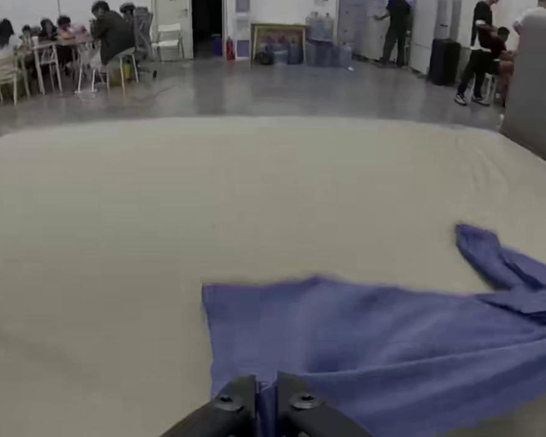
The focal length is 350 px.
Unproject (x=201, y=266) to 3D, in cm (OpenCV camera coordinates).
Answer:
(-10.5, 7.1, 50.7)

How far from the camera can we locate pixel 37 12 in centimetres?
521.6

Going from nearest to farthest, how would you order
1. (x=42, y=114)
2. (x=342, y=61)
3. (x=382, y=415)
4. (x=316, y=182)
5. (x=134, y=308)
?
(x=382, y=415) → (x=134, y=308) → (x=316, y=182) → (x=42, y=114) → (x=342, y=61)

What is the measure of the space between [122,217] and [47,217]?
16.6 cm

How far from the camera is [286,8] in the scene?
5.910m

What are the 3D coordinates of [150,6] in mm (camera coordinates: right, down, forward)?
(-2281, -4060, 5622)

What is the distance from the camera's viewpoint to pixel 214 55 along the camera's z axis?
646.9 cm

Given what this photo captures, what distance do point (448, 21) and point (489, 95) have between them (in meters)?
1.749

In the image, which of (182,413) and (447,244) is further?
(447,244)

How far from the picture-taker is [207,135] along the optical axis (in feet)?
3.283

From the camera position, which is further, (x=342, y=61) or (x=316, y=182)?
(x=342, y=61)

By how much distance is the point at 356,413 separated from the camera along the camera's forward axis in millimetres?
199

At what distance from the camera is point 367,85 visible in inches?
189.22

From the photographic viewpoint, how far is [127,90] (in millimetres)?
4115

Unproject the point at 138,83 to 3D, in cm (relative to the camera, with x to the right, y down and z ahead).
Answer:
(-187.9, -190.4, 445.3)

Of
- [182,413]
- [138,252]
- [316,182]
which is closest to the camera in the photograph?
[182,413]

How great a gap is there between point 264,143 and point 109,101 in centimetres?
348.2

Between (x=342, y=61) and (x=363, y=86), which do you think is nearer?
(x=363, y=86)

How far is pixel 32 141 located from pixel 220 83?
374.0 cm

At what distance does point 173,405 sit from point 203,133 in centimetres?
84.4

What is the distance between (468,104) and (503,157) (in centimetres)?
426.0

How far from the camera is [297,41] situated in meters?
5.826

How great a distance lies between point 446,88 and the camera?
5177 mm
